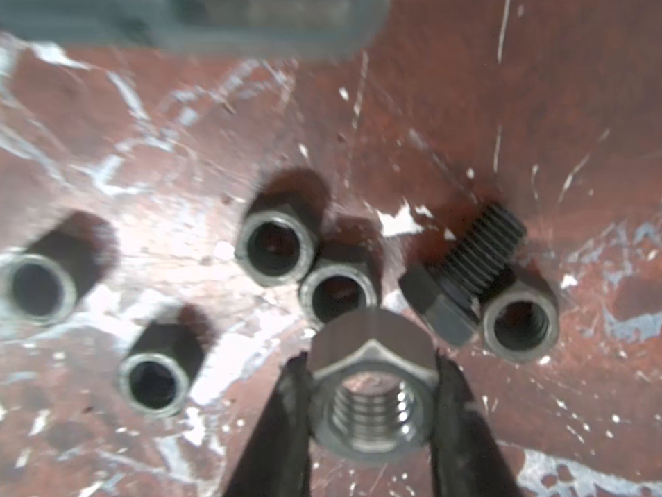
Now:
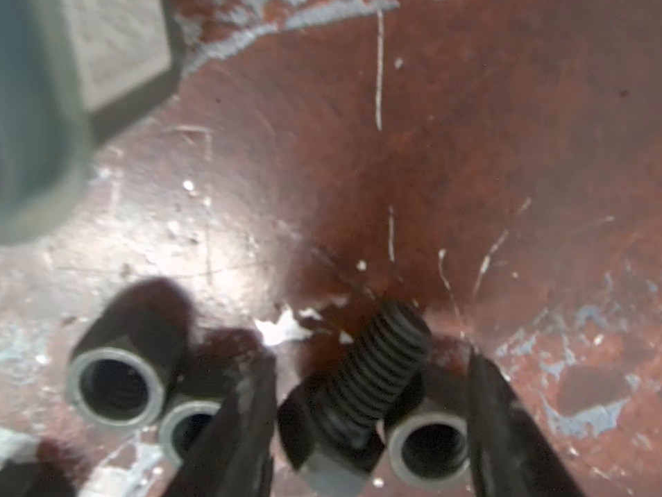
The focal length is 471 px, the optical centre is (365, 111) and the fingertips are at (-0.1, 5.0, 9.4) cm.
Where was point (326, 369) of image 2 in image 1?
[432, 258]
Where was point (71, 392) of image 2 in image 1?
[239, 249]
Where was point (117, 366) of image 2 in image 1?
[277, 231]
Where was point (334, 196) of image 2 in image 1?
[457, 113]
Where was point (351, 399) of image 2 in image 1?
[465, 269]
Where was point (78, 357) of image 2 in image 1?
[251, 218]
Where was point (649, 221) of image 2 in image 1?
out of view
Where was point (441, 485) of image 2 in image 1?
[523, 357]
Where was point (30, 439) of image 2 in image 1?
[175, 302]
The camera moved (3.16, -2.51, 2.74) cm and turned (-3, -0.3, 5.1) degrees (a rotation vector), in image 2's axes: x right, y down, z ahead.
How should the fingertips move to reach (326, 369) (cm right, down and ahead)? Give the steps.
In image 1: (432, 258)
Lens distortion: small
Without the rotation = (432, 258) rotated by (3, 0.3, -5.1) degrees = (445, 225)
Shift in y = 225 − 369 = -144 px
Pixels from centre = 225 − 111 = 114 px
Depth = (focal length × move down − pixels from centre × move ahead) / shift = (471 × (-2.51) − 114 × 2.74) / (-144) = (-1182.21 − 312.36) / (-144) = -1494.57 / (-144) = 10.4 cm
Right of the camera ≈ -0.8 cm
Down from the camera ≈ 5.4 cm
From the fingertips = (right, down, depth) − fingertips = (-0.8, 5.4, 10.4) − (-0.1, 5.0, 9.4) = (-0.7, 0.4, 1.0) cm
If I closed now, would that point be between the fingertips? maybe
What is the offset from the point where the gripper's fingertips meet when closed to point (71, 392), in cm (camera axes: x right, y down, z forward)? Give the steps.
In image 1: (239, 249)
Lens distortion: small
Without the rotation = (239, 249) rotated by (3, 0.3, -5.1) degrees = (255, 233)
Shift in x = 255 − 71 = 184 px
Pixels from centre = 255 − 365 = -110 px
Depth = (focal length × move right − pixels from centre × move ahead) / shift = (471 × 3.16 − (-110) × 2.74) / 184 = (1488.36 − (-301.4)) / 184 = 1789.76 / 184 = 9.7 cm
Right of the camera ≈ -6.1 cm
Down from the camera ≈ 5.4 cm
From the fingertips = (right, down, depth) − fingertips = (-6.1, 5.4, 9.7) − (-0.1, 5.0, 9.4) = (-6.0, 0.4, 0.3) cm
If I closed now, would that point be between the fingertips? no
